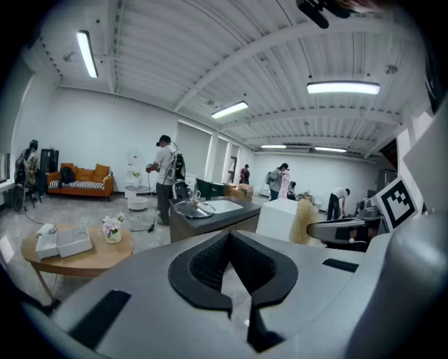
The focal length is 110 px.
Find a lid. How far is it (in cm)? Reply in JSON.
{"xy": [193, 210], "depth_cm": 73.7}
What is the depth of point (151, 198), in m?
2.589
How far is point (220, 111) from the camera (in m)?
2.443
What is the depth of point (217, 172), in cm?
474.4
